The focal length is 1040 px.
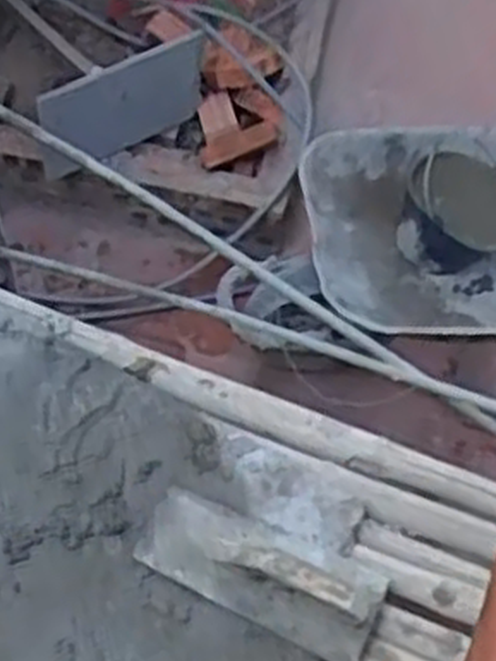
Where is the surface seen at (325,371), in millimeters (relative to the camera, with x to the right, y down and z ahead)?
(188, 105, 2604)

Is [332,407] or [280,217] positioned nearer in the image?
[332,407]

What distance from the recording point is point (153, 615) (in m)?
1.250

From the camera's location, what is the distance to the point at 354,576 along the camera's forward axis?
51.58 inches

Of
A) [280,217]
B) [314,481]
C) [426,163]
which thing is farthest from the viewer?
[280,217]

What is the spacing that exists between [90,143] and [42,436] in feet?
5.132

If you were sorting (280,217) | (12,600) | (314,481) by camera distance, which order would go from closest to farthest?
(12,600), (314,481), (280,217)

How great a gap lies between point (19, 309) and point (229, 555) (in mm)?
463

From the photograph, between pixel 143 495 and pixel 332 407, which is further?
pixel 332 407

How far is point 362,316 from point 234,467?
42.68 inches

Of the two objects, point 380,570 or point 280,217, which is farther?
point 280,217

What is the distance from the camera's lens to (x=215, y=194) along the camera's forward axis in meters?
2.869

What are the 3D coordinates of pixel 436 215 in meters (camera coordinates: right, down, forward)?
(0.407, -0.247, 2.356)

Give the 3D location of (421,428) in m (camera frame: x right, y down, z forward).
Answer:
(0.459, 0.265, 2.829)

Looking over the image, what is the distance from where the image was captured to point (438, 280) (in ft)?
8.218

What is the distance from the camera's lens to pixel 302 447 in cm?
140.0

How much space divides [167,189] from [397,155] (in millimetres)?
690

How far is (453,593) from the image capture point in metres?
1.326

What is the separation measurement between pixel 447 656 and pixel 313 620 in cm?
17.4

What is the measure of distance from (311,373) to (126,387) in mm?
1212

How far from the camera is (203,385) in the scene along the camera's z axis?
1430 millimetres

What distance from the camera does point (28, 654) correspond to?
3.940 feet

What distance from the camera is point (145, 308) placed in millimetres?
2882
